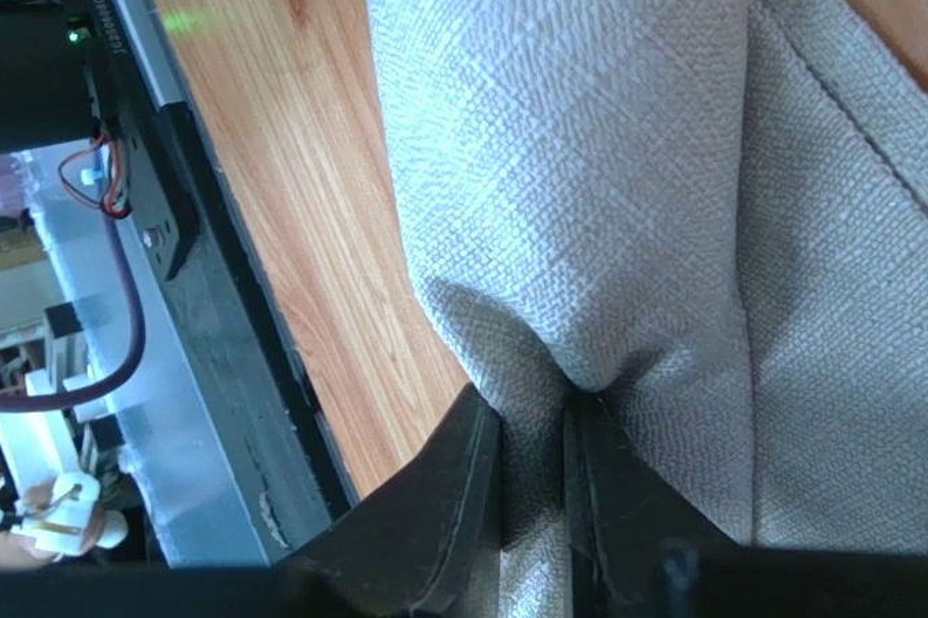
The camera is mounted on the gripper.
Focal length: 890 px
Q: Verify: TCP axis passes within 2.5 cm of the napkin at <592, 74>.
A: nope
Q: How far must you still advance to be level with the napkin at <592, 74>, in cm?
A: approximately 0.6 cm
